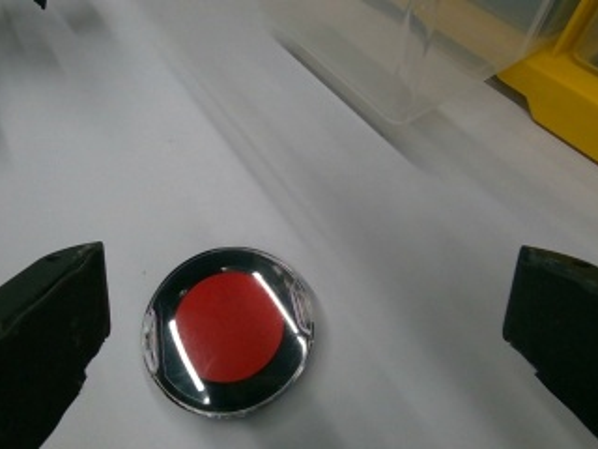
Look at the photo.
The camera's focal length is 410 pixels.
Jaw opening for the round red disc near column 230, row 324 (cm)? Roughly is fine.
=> Around 3 cm across.
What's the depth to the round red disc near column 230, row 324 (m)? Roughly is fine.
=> Roughly 0.14 m.
